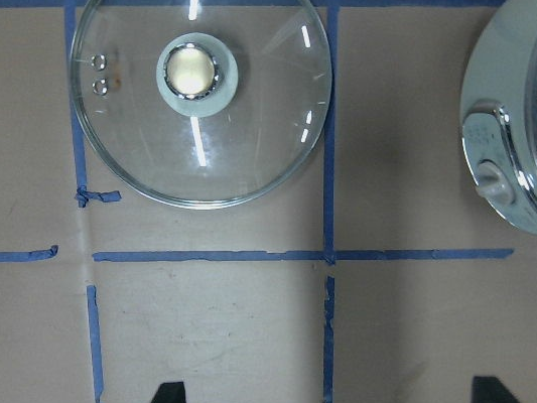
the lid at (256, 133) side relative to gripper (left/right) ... Left
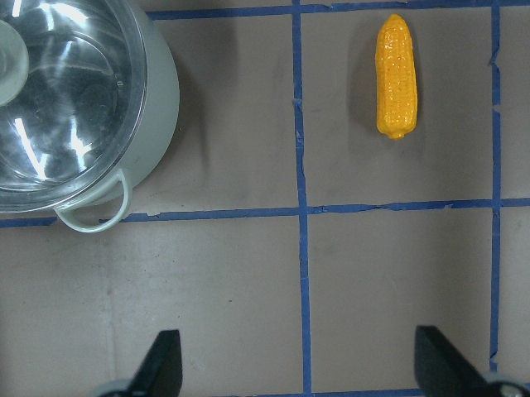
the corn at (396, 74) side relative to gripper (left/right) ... Right
